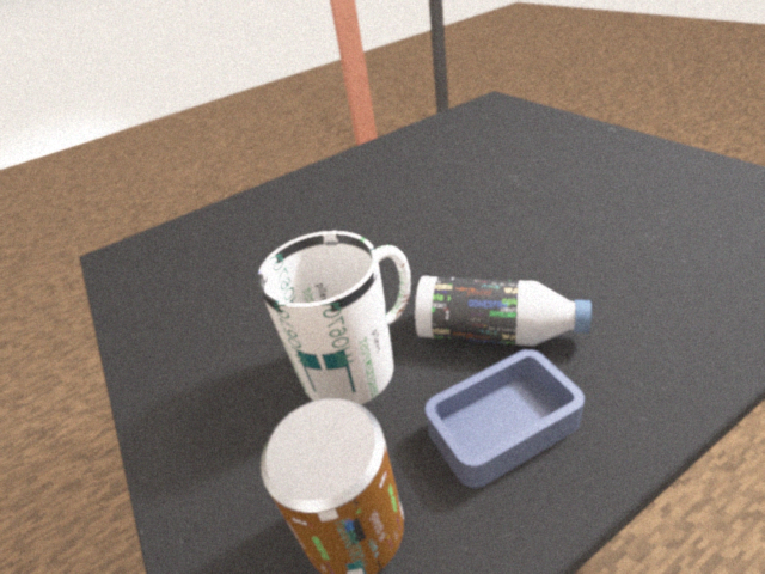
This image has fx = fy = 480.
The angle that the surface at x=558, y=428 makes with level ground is 90°.
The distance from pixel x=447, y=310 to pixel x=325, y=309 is 0.14 m.
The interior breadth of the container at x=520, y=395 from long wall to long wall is 0.06 m.
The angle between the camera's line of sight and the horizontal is 39°.
